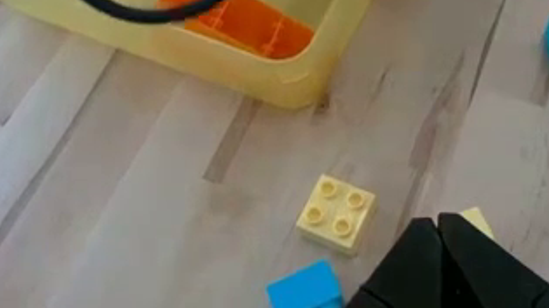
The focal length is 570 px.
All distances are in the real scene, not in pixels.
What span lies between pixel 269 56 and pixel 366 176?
8.8 cm

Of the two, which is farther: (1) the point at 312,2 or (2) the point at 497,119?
(1) the point at 312,2

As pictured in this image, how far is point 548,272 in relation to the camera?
278mm

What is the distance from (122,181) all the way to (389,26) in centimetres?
18.8

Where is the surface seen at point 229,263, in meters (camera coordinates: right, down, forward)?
(-0.023, 0.059, 0.316)

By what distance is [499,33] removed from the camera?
1.122 feet

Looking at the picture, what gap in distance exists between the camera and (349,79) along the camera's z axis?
0.35 m

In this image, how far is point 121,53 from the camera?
1.273 feet

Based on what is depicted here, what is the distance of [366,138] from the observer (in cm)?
33.0

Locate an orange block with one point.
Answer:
[227,9]

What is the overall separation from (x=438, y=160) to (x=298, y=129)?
0.09 m

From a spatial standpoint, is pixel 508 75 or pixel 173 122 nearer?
pixel 508 75

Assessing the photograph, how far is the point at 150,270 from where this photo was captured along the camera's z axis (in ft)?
1.06

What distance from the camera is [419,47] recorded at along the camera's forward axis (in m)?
0.35

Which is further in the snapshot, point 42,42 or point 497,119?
point 42,42

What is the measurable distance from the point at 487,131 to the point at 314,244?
0.393 feet

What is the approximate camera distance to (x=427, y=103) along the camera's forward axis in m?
0.33

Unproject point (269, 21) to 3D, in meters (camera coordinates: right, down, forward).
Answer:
(-0.002, -0.077, 0.331)
